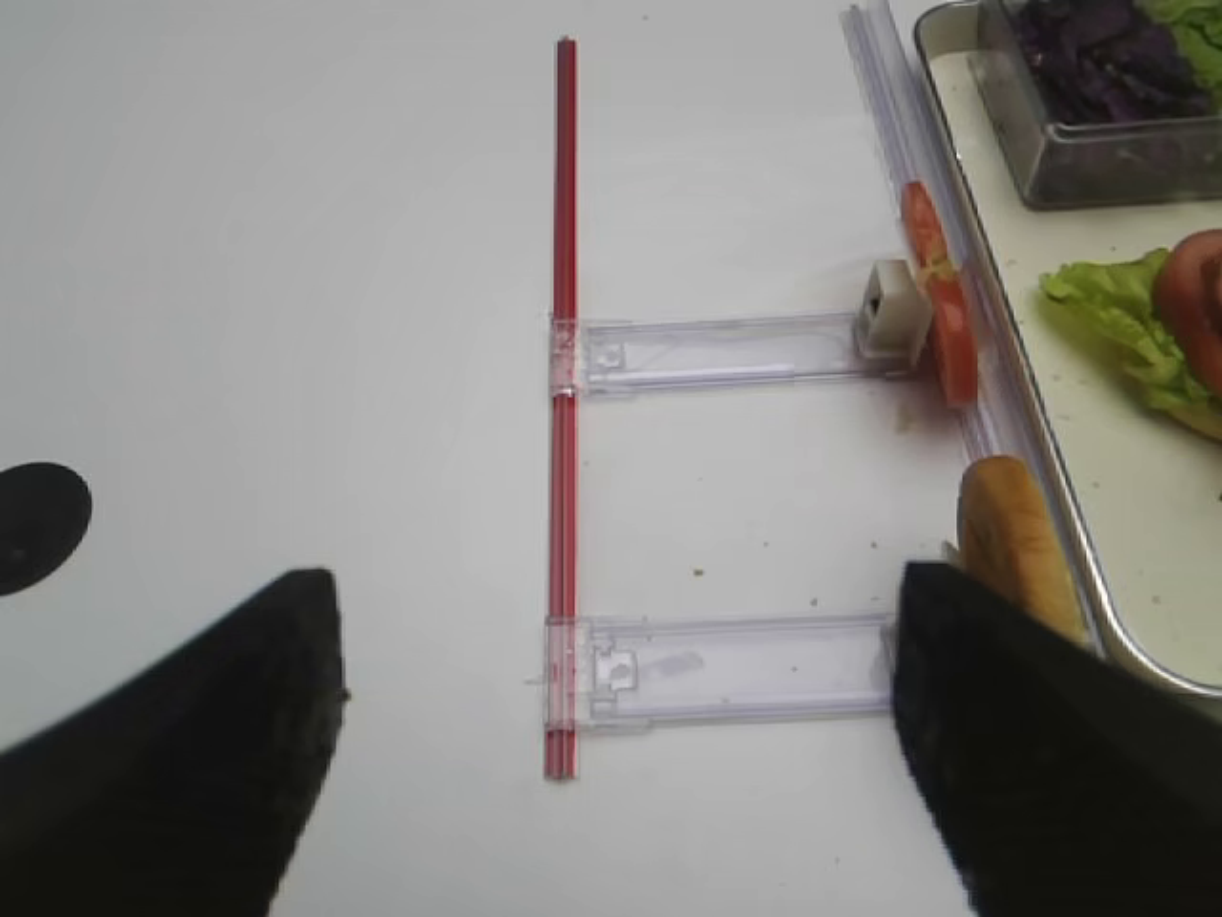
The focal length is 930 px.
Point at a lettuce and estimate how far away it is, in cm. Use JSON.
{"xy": [1104, 300], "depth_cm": 38.7}
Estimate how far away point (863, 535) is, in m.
0.356
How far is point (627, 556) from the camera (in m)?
0.356
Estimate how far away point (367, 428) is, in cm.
39.5
